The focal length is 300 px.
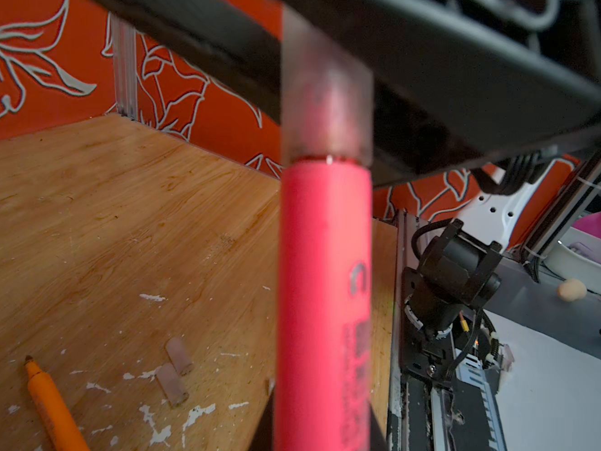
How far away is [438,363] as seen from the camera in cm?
39.0

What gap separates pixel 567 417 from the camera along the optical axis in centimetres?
38.1

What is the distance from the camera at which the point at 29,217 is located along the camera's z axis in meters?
0.422

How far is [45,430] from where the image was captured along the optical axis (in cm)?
25.7

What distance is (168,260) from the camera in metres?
0.424

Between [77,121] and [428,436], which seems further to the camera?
[77,121]

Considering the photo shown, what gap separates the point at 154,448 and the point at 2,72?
0.635 m

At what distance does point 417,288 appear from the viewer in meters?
0.428

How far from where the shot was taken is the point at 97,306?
34.7cm

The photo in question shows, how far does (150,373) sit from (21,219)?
0.936 feet

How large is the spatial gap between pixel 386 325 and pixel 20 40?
2.484ft

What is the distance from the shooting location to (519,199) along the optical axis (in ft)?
1.089

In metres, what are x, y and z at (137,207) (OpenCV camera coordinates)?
(-0.258, -0.028, 0.493)

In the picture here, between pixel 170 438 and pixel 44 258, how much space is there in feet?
0.853

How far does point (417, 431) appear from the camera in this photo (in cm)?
32.9

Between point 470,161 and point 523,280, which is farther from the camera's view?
point 523,280

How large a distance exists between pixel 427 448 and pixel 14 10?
848 millimetres

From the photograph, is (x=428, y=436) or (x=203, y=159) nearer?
(x=428, y=436)

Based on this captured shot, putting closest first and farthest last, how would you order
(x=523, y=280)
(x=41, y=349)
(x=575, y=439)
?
(x=41, y=349), (x=575, y=439), (x=523, y=280)

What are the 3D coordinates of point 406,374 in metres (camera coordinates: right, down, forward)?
(0.131, 0.170, 0.378)

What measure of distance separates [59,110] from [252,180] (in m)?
0.424

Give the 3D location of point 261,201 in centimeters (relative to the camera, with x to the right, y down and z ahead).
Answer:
(-7.5, -4.5, 59.4)

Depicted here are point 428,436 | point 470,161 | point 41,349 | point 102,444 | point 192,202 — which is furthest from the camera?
point 192,202
